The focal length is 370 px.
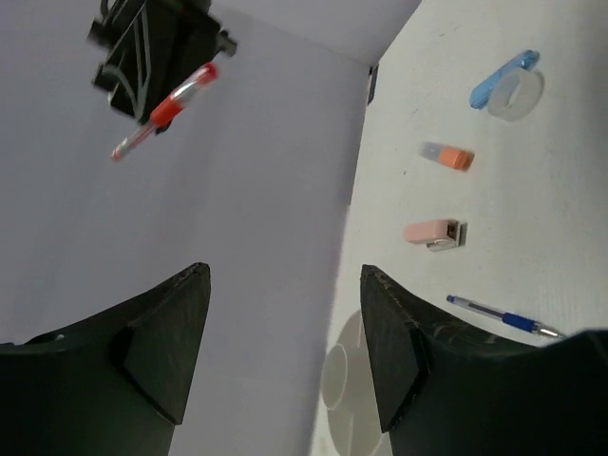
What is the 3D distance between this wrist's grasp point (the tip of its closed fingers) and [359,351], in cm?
24.6

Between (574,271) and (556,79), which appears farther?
(556,79)

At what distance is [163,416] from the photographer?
0.332ft

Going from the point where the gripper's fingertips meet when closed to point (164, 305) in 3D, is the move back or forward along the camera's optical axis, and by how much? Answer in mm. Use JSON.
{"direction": "back", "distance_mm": 47}

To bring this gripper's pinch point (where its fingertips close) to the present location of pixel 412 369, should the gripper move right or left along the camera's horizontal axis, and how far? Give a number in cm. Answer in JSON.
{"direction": "right", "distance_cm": 3.0}

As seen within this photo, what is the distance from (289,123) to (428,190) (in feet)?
1.48

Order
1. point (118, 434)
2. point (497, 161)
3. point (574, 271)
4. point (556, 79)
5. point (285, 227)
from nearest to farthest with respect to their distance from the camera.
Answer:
point (118, 434) < point (574, 271) < point (556, 79) < point (497, 161) < point (285, 227)

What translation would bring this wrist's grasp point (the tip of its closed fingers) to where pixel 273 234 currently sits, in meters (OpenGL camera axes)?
(-0.044, 0.011, -0.636)

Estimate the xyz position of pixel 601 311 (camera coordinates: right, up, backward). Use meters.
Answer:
(0.210, -0.055, -0.254)

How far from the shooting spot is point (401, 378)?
0.292 ft

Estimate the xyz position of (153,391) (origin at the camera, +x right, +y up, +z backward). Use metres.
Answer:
(-0.037, -0.041, -0.094)

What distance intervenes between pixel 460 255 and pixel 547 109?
0.17 meters

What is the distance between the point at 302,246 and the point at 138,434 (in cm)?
71.3

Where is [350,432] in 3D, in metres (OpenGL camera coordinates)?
(0.052, -0.196, -0.362)

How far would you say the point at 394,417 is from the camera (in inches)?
3.78

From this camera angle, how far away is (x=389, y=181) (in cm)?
64.8

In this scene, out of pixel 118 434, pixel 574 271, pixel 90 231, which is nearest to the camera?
pixel 118 434

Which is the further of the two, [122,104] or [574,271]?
[122,104]

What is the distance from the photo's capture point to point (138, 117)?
0.24m

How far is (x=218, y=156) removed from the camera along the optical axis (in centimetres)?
79.8

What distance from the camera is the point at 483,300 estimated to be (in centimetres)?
36.3

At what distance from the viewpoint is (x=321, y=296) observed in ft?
2.55

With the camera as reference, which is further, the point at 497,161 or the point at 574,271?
the point at 497,161

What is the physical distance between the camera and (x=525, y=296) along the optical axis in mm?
316

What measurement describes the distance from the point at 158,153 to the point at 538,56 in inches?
25.86

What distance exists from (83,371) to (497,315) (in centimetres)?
35.3

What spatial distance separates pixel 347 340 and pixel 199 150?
53.5 cm
